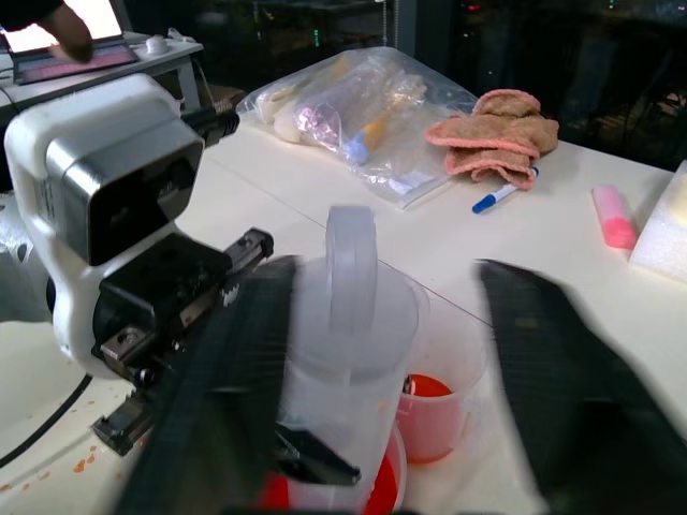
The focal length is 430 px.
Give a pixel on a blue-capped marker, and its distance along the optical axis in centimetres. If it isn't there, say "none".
(x=496, y=197), 50.0 cm
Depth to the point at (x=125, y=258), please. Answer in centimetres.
Approximately 14.6 cm.
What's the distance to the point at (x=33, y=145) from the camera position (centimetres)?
Approximately 10.4 cm.
